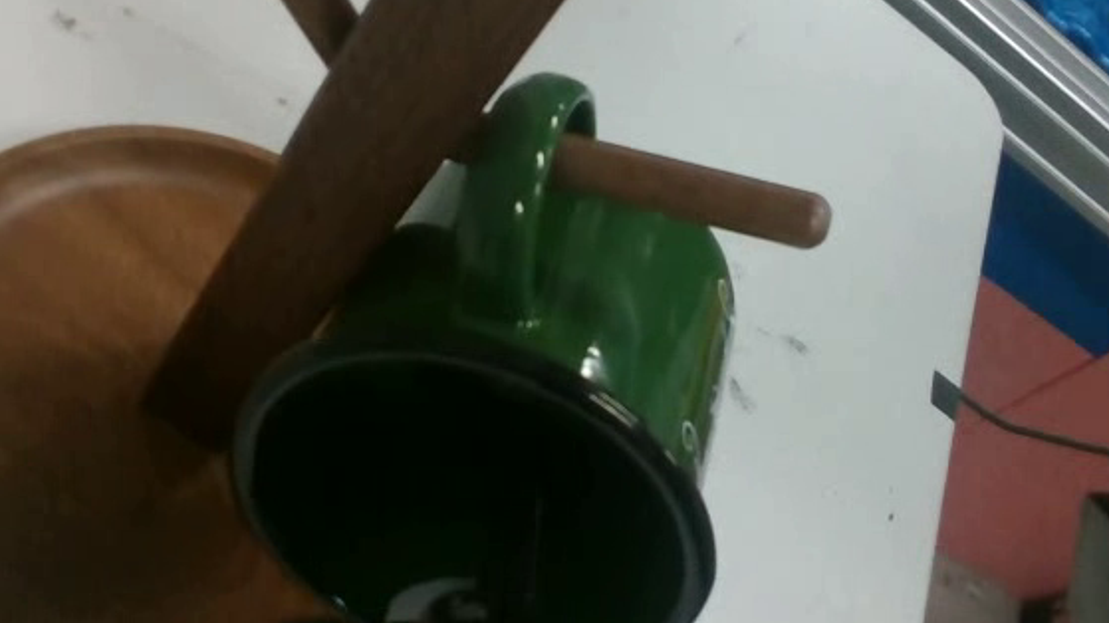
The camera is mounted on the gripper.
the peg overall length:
4.7 cm
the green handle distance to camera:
19.7 cm
